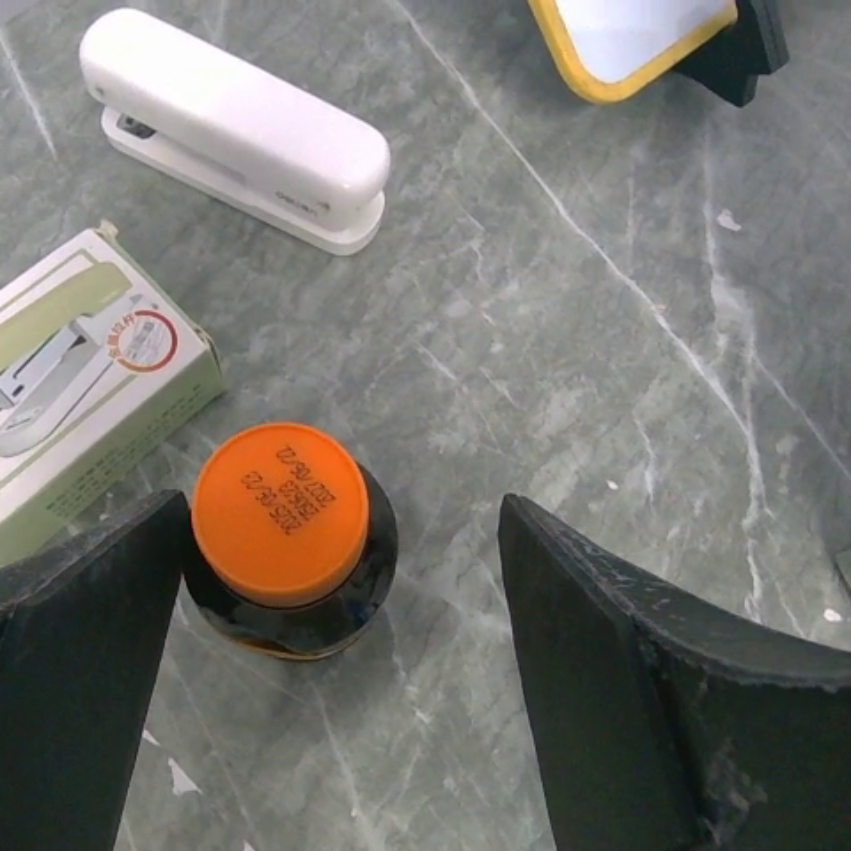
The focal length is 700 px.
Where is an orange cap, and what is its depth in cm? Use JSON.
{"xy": [282, 504], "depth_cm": 10.8}
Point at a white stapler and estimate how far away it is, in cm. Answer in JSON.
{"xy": [199, 114], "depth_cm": 20.9}
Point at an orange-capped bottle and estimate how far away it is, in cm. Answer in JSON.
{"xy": [289, 566], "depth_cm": 10.4}
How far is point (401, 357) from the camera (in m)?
0.228
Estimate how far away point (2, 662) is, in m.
0.079
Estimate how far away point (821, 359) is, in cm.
23.7
